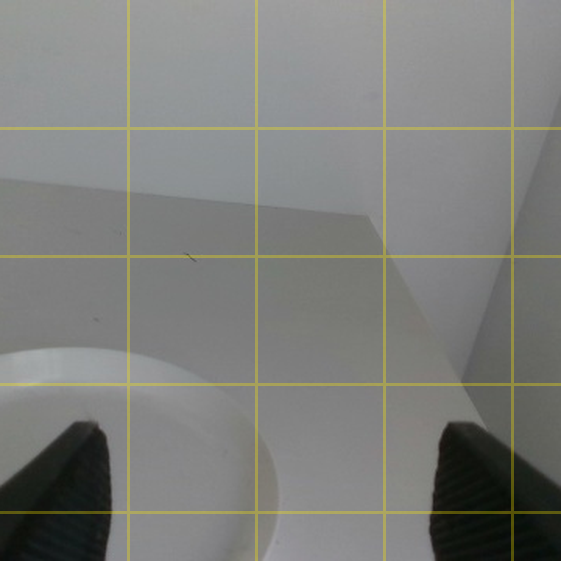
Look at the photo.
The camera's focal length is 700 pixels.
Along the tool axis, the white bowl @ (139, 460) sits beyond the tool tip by 189 millimeters.
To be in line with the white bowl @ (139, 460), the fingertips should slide 56 millimeters left.
